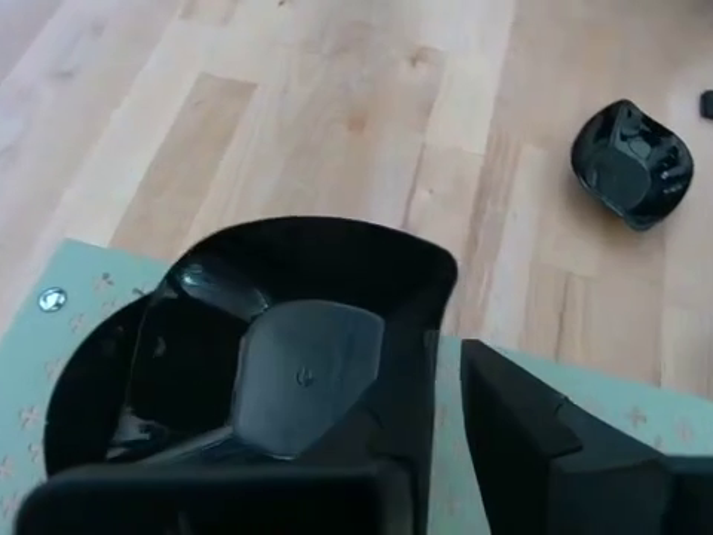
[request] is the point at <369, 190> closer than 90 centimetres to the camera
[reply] yes
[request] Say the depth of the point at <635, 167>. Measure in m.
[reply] 0.326 metres.
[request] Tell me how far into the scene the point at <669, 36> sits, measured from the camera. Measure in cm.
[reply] Its depth is about 40.9 centimetres.
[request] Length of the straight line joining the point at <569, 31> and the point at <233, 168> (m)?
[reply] Somewhere around 0.314 metres.
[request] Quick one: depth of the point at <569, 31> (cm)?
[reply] 41.1 centimetres or so.
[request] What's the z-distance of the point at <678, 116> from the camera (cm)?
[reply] The camera is 37.4 centimetres from the point at <678, 116>.
